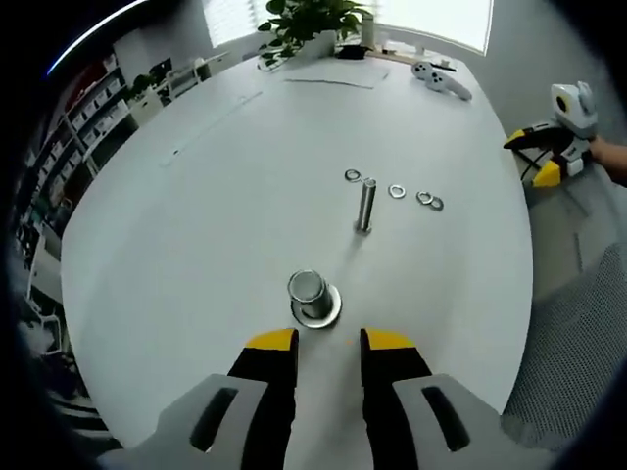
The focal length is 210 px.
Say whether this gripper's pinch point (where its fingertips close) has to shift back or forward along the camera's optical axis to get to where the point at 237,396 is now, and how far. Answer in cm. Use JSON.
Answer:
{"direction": "back", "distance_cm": 7.7}

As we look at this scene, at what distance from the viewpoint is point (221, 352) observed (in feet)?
0.463

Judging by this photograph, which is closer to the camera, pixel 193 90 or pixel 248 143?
pixel 248 143

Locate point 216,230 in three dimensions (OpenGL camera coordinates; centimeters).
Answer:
(-11.8, 0.9, -20.2)

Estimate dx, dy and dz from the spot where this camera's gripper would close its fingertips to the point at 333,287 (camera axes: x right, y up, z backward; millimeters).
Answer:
(9, 14, -29)

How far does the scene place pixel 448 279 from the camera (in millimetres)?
160

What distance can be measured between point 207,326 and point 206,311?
1.4cm

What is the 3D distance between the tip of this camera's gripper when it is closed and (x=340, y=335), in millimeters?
35

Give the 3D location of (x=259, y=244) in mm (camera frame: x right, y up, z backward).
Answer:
(-63, -5, -190)

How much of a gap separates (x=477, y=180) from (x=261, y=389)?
0.307 m

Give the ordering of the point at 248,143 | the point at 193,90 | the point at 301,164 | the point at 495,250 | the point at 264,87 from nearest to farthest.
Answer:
the point at 495,250, the point at 301,164, the point at 248,143, the point at 264,87, the point at 193,90

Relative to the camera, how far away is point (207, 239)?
0.197 meters

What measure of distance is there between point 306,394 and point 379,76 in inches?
25.40

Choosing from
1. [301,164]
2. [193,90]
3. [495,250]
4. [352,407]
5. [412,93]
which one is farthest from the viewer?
[193,90]

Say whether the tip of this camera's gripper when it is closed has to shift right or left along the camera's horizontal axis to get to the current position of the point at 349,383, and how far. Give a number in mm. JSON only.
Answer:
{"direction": "right", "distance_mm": 20}

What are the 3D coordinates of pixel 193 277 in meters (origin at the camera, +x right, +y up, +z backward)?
(-0.133, -0.039, -0.176)

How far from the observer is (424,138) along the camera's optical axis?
0.855ft

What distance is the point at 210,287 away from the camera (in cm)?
17.1

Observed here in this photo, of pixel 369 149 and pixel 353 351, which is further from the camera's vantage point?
pixel 369 149

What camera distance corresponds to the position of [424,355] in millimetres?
131

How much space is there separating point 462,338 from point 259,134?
36.8cm

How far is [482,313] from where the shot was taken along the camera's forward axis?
0.140m

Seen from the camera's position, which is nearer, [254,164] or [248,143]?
[254,164]

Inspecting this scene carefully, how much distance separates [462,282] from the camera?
15.7 centimetres

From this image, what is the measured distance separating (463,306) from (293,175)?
22.5 centimetres

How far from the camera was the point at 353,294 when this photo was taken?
16.2cm

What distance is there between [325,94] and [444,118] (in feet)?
0.793
